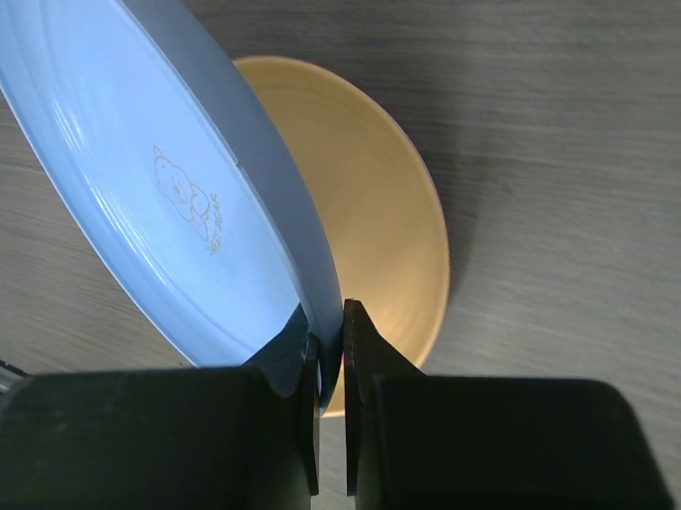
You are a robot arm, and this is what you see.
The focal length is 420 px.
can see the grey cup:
no
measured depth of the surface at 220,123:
3.1 inches
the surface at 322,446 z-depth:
11.8 inches
